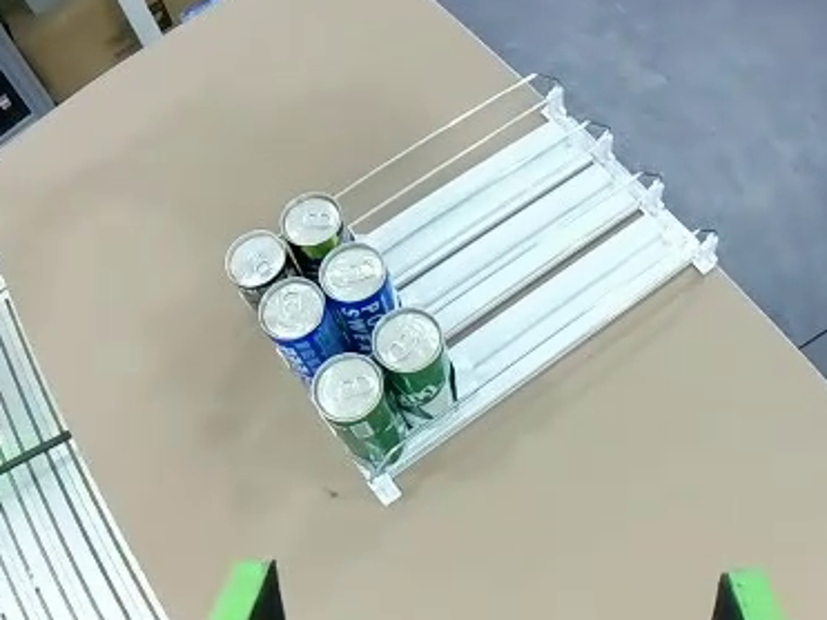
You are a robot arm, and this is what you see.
Relative to the rack at 542,241, is steering to the left a move toward or away from it? Away from
If we cropped this photo down to only its right half, would the part of the rack at 542,241 still be in it? Yes
